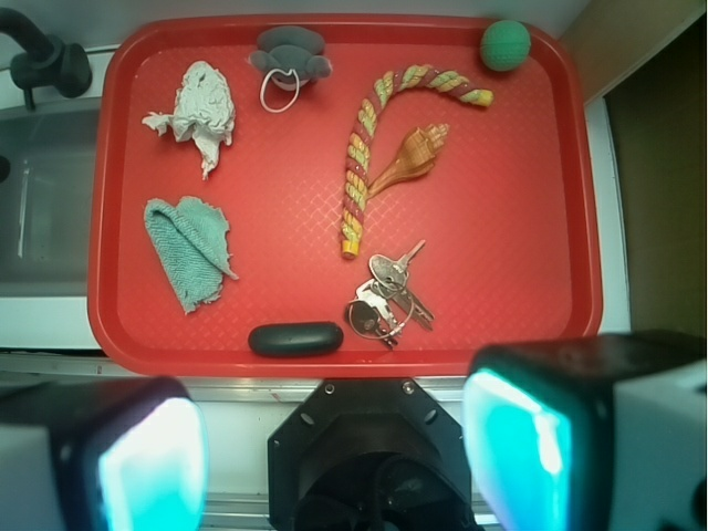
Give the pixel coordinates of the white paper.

<199, 104>

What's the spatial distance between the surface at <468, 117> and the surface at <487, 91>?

The distance is about 2.6 cm.

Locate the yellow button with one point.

No yellow button in view, so I can't say.

